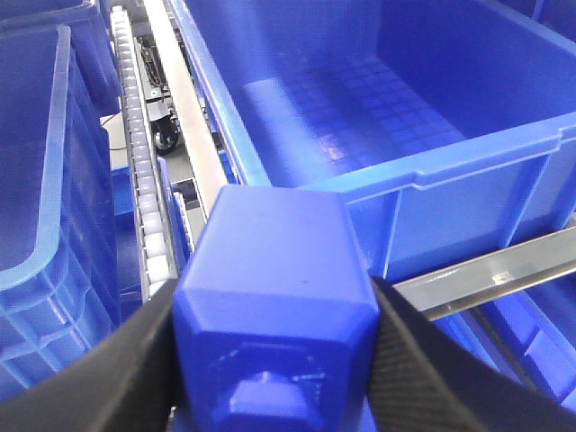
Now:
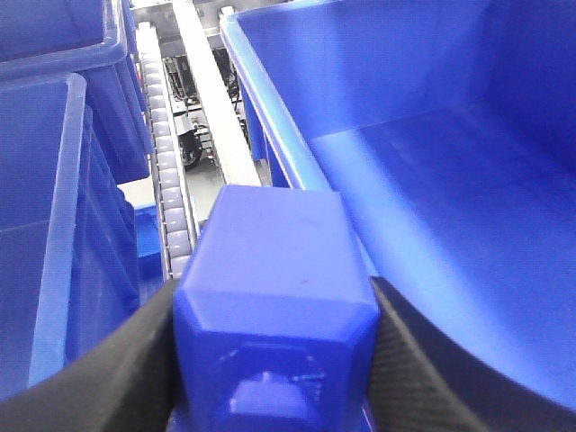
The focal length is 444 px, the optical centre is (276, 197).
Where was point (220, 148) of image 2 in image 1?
[173, 90]
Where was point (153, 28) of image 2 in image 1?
[125, 10]
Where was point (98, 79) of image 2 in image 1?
[78, 31]
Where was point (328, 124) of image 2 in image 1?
[256, 72]
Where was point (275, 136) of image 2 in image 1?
[192, 50]
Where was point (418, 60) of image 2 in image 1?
[320, 22]
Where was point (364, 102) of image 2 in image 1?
[282, 54]
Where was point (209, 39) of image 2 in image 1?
[173, 20]
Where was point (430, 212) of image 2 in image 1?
[322, 126]
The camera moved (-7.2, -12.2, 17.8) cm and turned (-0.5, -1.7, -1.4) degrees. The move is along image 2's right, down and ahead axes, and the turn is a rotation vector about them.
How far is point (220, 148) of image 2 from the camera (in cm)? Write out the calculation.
Same point in image 1: (173, 90)
Lens distortion: small
Without the rotation = (173, 90) rotated by (0.5, 1.7, 1.4) degrees = (189, 84)
Parallax in y = 84 - 148 = -64 px
Pixels from centre = 84 - 197 = -113 px
Depth = (focal length * move down - pixels from centre * move ahead) / parallax = (444 * (-12.2) - (-113) * 17.8) / (-64) = (-5416.8 - (-2011.4)) / (-64) = -3405.4 / (-64) = 53.2 cm
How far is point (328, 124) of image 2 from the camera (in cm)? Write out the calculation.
Same point in image 1: (256, 72)
Lens distortion: small
Without the rotation = (256, 72) rotated by (0.5, 1.7, 1.4) degrees = (272, 68)
Parallax in x = 272 - 328 = -56 px
Pixels from centre = 272 - 276 = -4 px
Depth = (focal length * move right - pixels from centre * move ahead) / parallax = (444 * (-7.2) - (-4) * 17.8) / (-56) = (-3196.8 - (-71.2)) / (-56) = -3125.6 / (-56) = 55.8 cm
